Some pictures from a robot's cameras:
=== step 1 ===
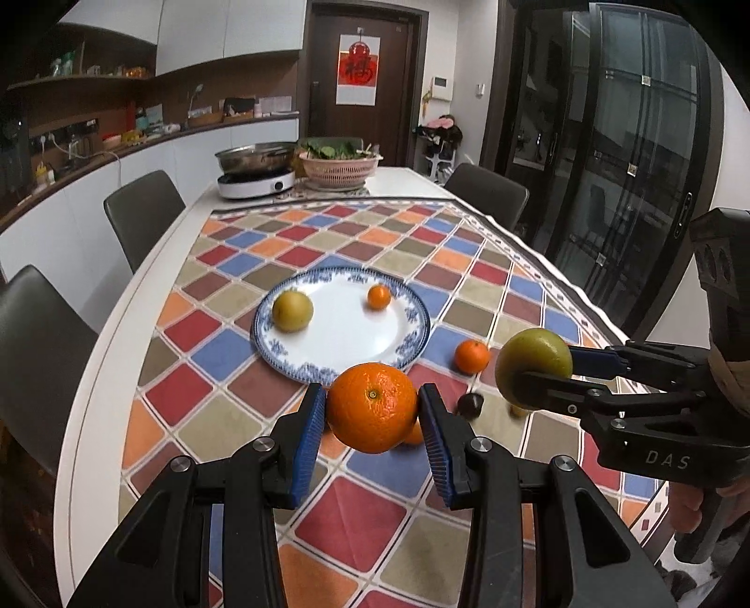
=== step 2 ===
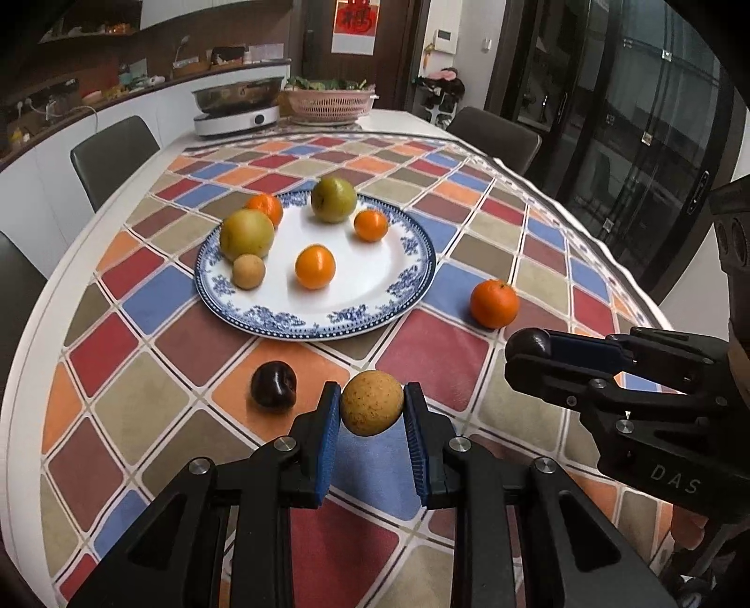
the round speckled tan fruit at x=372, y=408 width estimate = 2.5 cm
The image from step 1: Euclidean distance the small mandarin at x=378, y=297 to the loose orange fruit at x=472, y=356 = 14.1 cm
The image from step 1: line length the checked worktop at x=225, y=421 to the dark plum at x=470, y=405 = 23.8 cm
